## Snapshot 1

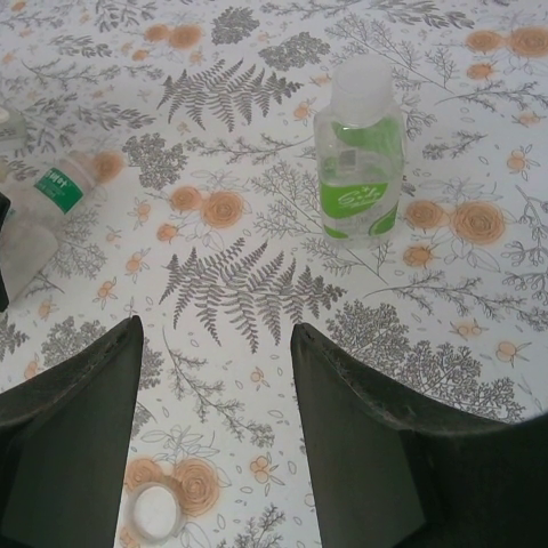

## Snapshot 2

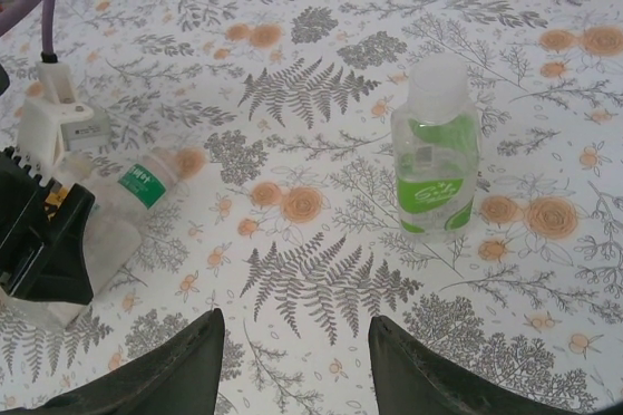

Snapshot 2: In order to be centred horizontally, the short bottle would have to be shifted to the left.
